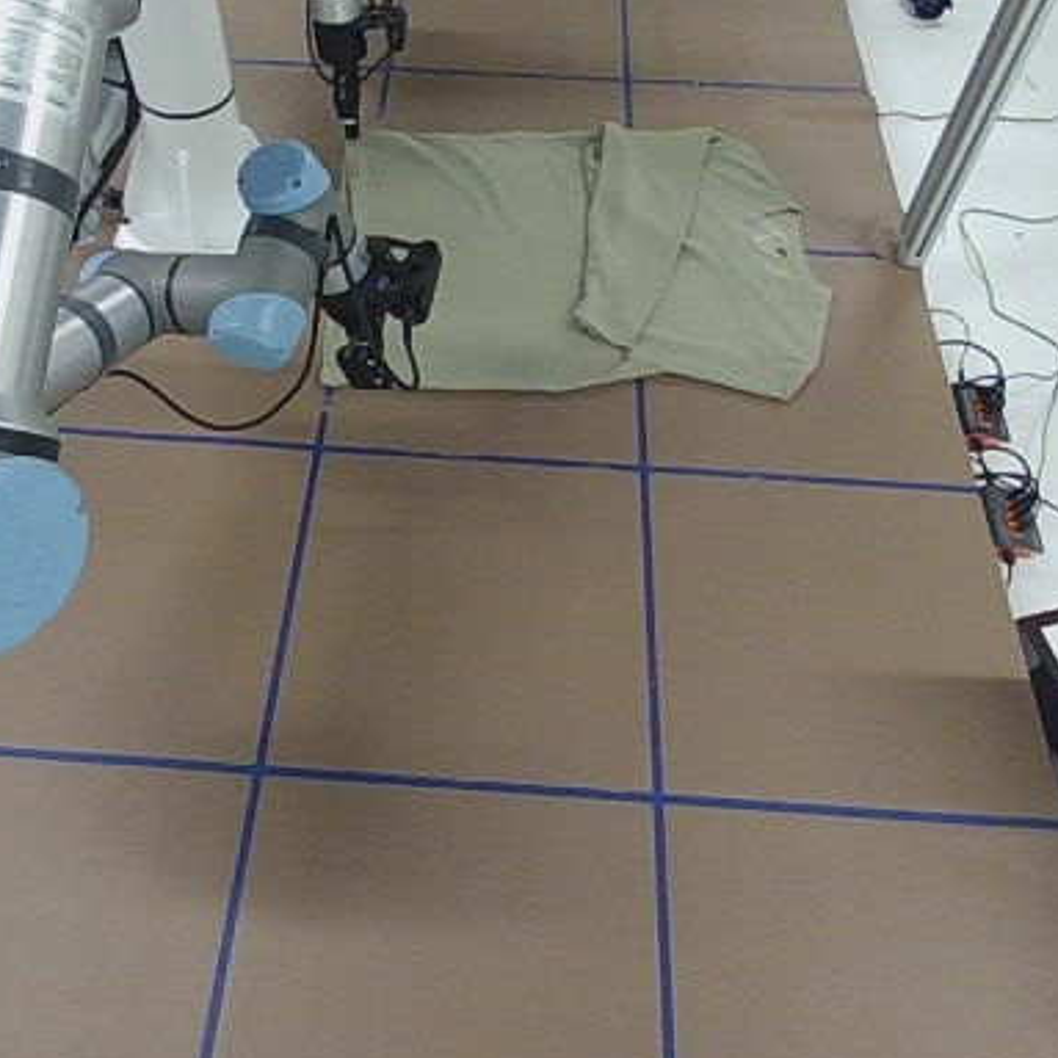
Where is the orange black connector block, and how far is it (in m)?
(979, 401), 1.379 m
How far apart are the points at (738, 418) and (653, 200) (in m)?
0.409
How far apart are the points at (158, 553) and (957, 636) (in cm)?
89.1
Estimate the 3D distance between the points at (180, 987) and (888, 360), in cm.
110.7
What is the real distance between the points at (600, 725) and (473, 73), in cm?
115.1
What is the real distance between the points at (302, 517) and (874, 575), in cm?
65.8
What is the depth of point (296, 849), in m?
0.981
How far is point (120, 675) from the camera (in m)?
1.083
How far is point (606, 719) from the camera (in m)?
1.056
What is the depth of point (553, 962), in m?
0.923
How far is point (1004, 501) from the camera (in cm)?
129.1
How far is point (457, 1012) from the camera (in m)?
0.897
